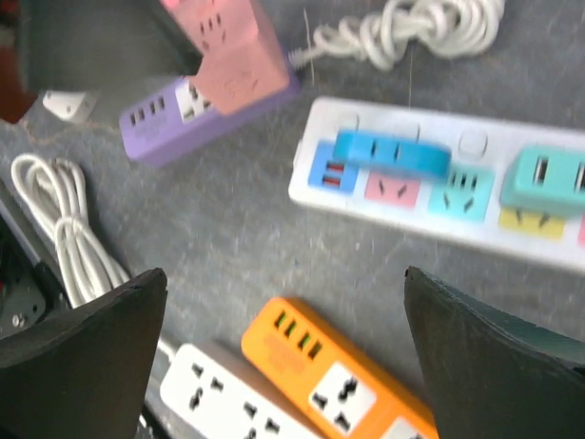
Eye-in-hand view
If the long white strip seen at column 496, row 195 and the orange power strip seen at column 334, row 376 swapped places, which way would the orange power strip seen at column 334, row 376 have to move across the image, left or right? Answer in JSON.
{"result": "right"}

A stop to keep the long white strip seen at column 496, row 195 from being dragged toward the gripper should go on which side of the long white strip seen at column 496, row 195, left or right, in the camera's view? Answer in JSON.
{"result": "left"}

